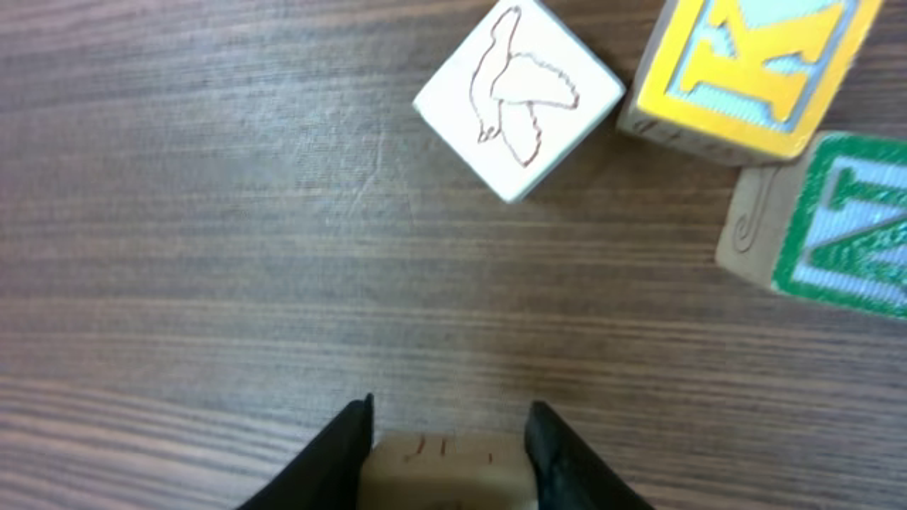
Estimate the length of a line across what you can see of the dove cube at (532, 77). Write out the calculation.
Actual span: about 3.0 cm
Edge pixels: (458, 153), (574, 36)
Span in the image = sqrt((574 - 458)^2 + (153 - 36)^2) = 165 px
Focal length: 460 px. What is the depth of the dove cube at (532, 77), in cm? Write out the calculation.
Depth = focal length * actual span / span in the image = 460 * 3.0 / 165 = 8.4 cm
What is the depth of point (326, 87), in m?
0.13
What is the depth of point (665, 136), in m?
0.10
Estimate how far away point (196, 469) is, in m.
0.16
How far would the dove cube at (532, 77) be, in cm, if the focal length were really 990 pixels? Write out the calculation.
Depth = focal length * actual span / span in the image = 990 * 3.0 / 165 = 18.0 cm
